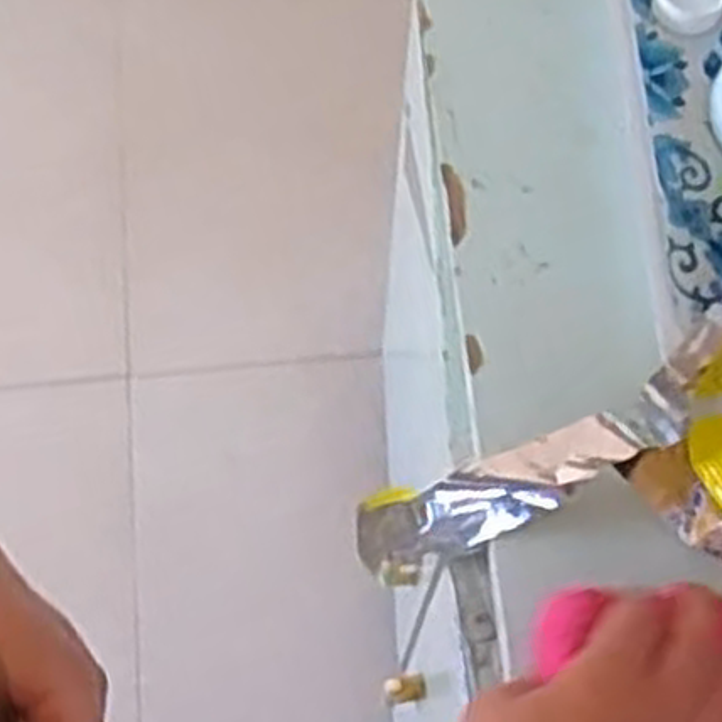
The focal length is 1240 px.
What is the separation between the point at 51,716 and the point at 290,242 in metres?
1.080

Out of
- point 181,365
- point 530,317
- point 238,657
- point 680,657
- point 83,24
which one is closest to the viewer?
point 680,657

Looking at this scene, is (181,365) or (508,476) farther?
(181,365)

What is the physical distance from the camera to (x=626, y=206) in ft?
1.856

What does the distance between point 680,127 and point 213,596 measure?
0.733 metres

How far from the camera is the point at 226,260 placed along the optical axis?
1.359 metres

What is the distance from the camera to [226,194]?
1.408 m

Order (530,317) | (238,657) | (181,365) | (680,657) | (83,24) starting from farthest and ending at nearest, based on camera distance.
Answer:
(83,24) → (181,365) → (238,657) → (530,317) → (680,657)

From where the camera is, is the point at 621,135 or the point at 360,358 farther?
the point at 360,358

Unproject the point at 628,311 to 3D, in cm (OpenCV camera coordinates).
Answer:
(12.0, -2.2, 55.0)

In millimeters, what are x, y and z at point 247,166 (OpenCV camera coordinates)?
(-130, -224, 1431)

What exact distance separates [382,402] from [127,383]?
0.841 feet

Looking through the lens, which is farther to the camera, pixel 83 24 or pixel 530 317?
pixel 83 24

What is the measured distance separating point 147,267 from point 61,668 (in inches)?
42.28

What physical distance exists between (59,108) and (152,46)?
13.7cm

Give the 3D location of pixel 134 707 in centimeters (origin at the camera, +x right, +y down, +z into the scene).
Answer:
(-20.1, 30.9, 114.6)

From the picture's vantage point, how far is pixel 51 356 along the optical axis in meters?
1.281

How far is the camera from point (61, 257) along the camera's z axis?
136.2 cm

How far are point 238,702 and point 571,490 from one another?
710 mm

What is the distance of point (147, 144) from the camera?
4.741 feet

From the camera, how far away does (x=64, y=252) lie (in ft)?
4.481

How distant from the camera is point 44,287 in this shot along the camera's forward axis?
1338mm

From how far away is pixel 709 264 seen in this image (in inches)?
22.68
